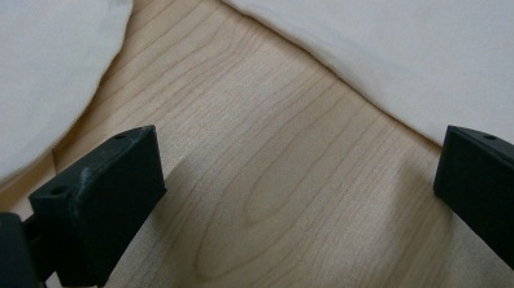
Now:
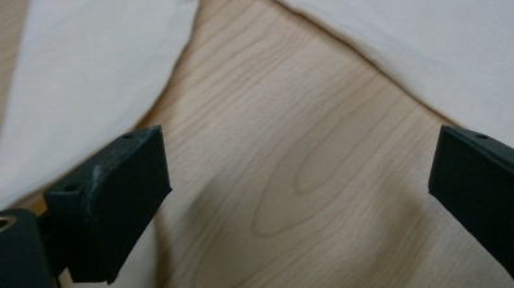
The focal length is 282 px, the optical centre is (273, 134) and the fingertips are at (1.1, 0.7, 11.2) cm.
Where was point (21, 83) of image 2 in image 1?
out of view
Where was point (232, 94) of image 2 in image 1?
[173, 109]
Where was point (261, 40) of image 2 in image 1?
[207, 46]
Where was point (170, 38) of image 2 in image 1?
[99, 46]
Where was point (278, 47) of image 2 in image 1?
[226, 53]
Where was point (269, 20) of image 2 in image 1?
[215, 23]
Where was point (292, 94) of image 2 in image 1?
[242, 106]
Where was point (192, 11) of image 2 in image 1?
[126, 14]
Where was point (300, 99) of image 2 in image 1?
[250, 112]
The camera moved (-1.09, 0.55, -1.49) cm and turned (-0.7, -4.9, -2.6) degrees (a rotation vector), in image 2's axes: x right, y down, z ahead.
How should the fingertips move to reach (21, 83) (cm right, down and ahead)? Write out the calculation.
Same point in image 1: out of view, so can't triangulate
Depth ≈ 13.4 cm
Right of the camera = (x - centre x) · depth / focal length = (21 - 273) · 13.4 / 282 = -12.0 cm
Down from the camera = (y - centre y) · depth / focal length = (83 - 134) · 13.4 / 282 = -2.4 cm
Offset = (right, down, depth) - fingertips = (-12.0, -2.4, 13.4) - (1.1, 0.7, 11.2) = (-13.1, -3.1, 2.2) cm
Would closing now pinch that exact spot? no
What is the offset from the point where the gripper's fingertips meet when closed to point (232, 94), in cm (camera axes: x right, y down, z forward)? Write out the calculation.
Same point in image 1: (173, 109)
Lens distortion: small
With the camera's turn undone = (173, 109) rotated by (0.7, 4.9, 2.6) degrees = (201, 102)
Shift in x = 201 - 232 = -31 px
Pixels from centre = 201 - 273 = -72 px
Depth = (focal length · move right - pixels from centre · move ahead) / shift = (282 · (-1.09) - (-72) · (-1.49)) / (-31) = (-307.38 - 107.28) / (-31) = -414.66 / (-31) = 13.4 cm
Right of the camera = (x - centre x) · depth / focal length = (232 - 273) · 13.4 / 282 = -1.9 cm
Down from the camera = (y - centre y) · depth / focal length = (94 - 134) · 13.4 / 282 = -1.9 cm
Offset = (right, down, depth) - fingertips = (-1.9, -1.9, 13.4) - (1.1, 0.7, 11.2) = (-3.0, -2.6, 2.2) cm
Would closing now pinch that exact spot? no
